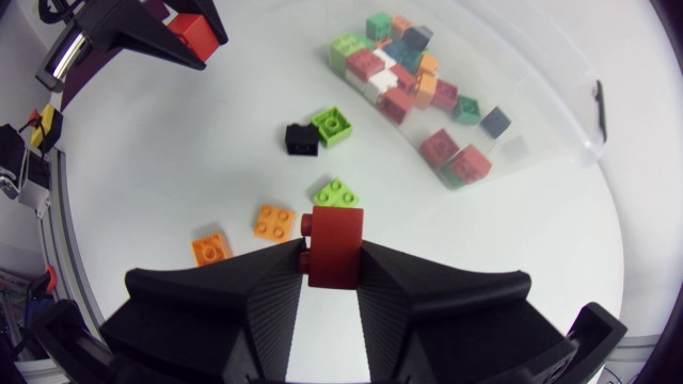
The distance between the lens and the orange brick at [275, 218] is 8 inches.
The distance from the orange brick at [275, 218] to the studs-up green brick at [335, 195] is 2 inches.
